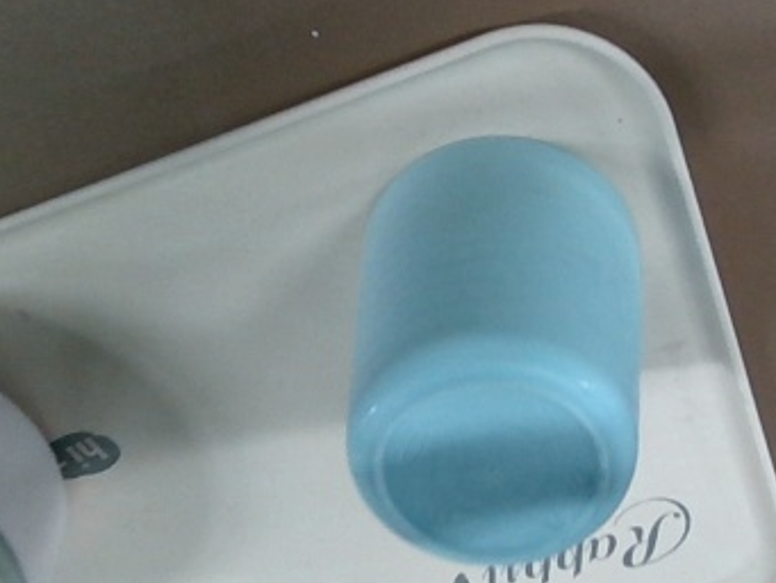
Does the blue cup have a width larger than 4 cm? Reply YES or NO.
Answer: YES
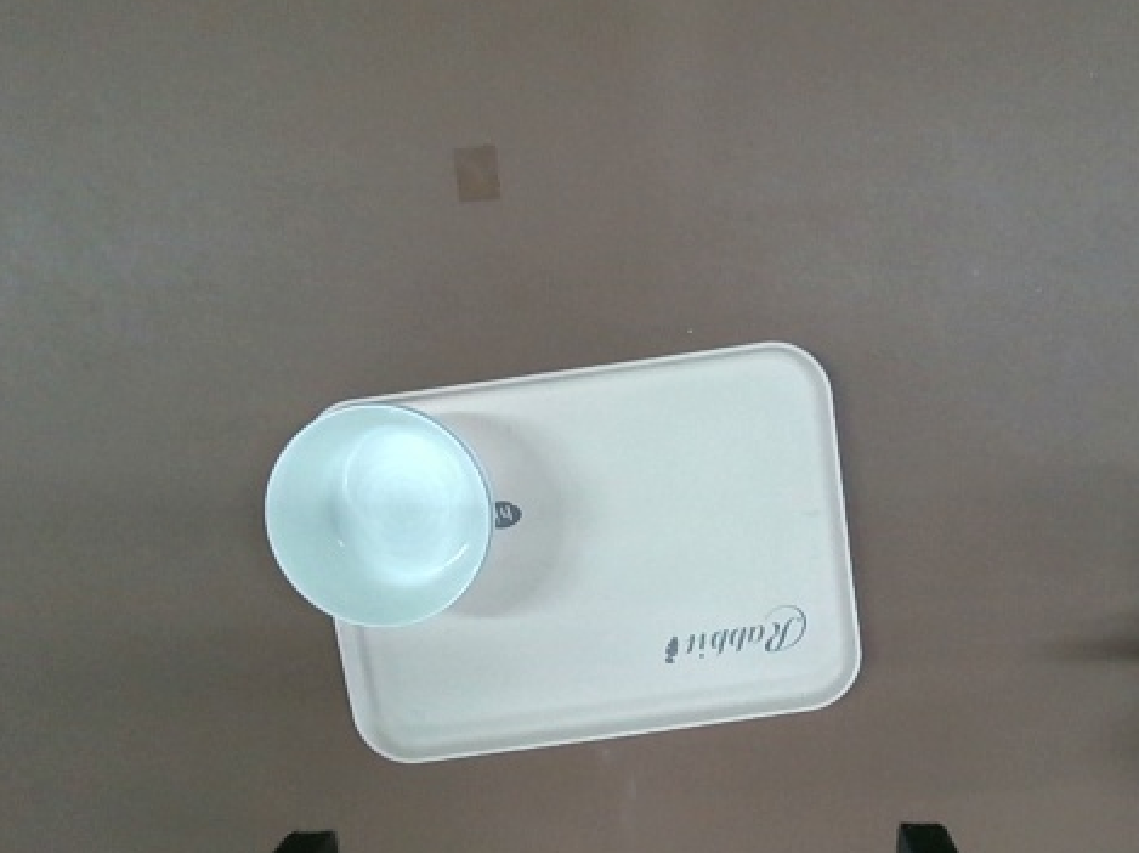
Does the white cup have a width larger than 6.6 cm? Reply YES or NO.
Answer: YES
